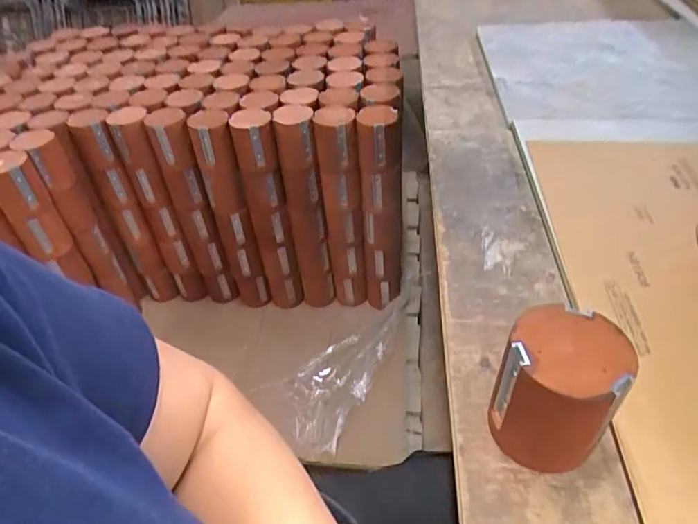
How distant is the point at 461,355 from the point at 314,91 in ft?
1.83

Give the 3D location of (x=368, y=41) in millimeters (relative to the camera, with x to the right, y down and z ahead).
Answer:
(32, -373, 869)

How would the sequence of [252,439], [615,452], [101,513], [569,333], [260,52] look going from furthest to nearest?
[260,52]
[615,452]
[569,333]
[252,439]
[101,513]

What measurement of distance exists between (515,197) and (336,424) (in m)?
0.56

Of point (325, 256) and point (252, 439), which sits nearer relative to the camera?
point (252, 439)

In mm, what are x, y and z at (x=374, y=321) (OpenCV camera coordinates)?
(56, 128, 1110)

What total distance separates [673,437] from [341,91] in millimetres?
676

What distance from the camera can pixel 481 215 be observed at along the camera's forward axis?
22.08 inches

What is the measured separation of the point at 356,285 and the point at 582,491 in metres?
0.76

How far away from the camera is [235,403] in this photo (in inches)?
11.44

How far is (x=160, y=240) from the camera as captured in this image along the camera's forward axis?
108.3 cm

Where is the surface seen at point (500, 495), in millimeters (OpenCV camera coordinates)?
(107, 163, 360)

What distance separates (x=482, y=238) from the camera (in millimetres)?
541

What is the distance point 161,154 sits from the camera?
3.085 ft

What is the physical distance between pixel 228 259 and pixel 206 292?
0.12 meters

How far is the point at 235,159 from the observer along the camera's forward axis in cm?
90.8

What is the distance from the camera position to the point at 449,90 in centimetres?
72.6

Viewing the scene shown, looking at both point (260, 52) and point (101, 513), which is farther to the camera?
point (260, 52)

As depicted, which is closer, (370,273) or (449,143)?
(449,143)

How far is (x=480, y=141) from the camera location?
666 millimetres

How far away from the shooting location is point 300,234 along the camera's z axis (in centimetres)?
101.0

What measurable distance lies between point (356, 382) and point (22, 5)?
0.84 metres

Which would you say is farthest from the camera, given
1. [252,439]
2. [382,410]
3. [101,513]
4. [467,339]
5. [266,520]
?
[382,410]
